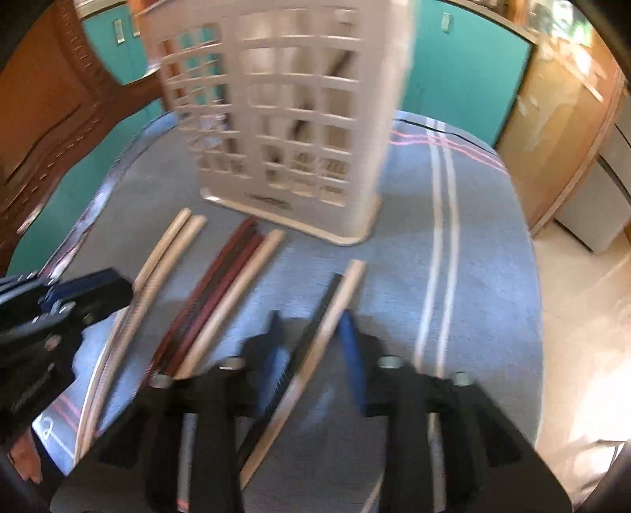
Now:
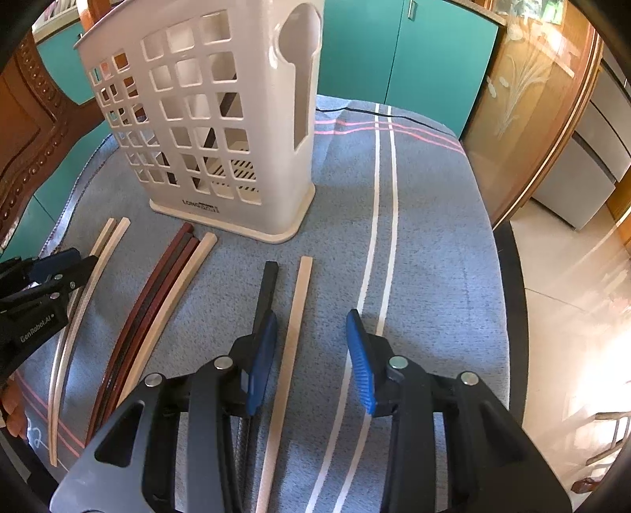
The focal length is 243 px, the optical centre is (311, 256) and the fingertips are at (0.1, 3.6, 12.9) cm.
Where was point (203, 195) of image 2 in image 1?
[275, 190]
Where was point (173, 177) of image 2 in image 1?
[241, 168]
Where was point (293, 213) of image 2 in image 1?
[365, 217]
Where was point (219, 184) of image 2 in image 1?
[297, 180]
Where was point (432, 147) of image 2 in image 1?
[481, 166]
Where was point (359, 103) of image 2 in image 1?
[413, 116]
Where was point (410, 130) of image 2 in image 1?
[460, 147]
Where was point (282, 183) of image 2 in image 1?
[368, 187]
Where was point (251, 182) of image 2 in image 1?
[338, 183]
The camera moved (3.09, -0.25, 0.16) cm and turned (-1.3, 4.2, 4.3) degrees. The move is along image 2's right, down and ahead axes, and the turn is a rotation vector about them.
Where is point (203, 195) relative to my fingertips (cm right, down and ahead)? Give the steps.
Same point in image 1: (275, 190)
Lens distortion: too large to triangulate
Depth by eye ≈ 13.2 cm
Right of the camera ≈ -6.5 cm
Down from the camera ≈ -3.6 cm
From the fingertips = (right, down, depth) − fingertips = (-6.5, -3.6, 13.2) − (0.1, 3.6, 12.9) = (-6.6, -7.2, 0.3) cm
Between the fingers? no
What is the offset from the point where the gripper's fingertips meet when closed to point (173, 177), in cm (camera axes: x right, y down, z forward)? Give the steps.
Same point in image 1: (241, 168)
Lens distortion: too large to triangulate
Depth by eye ≈ 13.3 cm
Right of the camera ≈ -9.0 cm
Down from the camera ≈ -5.1 cm
From the fingertips = (right, down, depth) − fingertips = (-9.0, -5.1, 13.3) − (0.1, 3.6, 12.9) = (-9.1, -8.7, 0.4) cm
Between the fingers? no
